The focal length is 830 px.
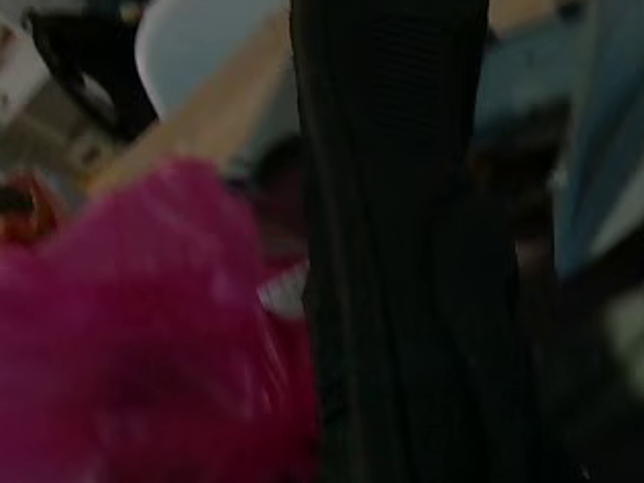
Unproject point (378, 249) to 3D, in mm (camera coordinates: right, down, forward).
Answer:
(5, 1, 74)

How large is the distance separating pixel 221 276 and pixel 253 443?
0.157 ft

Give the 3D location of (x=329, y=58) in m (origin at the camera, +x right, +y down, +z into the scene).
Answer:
(0.001, -0.019, 0.089)

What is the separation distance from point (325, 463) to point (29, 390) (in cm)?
10.6

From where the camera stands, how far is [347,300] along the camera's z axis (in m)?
0.072

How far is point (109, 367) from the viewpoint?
0.556ft

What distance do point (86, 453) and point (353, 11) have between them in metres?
0.099

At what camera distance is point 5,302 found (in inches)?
6.83

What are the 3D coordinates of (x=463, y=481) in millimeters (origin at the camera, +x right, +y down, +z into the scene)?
(11, 19, 63)

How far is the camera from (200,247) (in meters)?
0.204

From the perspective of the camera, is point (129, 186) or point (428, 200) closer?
point (428, 200)

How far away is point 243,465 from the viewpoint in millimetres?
159

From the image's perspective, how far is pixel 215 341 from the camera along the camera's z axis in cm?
18.3

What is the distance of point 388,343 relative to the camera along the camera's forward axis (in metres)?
0.068

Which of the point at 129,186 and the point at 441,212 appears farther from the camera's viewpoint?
the point at 129,186

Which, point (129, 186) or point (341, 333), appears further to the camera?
point (129, 186)

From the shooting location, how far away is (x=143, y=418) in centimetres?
16.1

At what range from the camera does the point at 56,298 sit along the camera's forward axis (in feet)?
0.592

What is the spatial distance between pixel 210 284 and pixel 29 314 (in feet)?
0.136

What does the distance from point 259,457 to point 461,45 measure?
0.322 ft
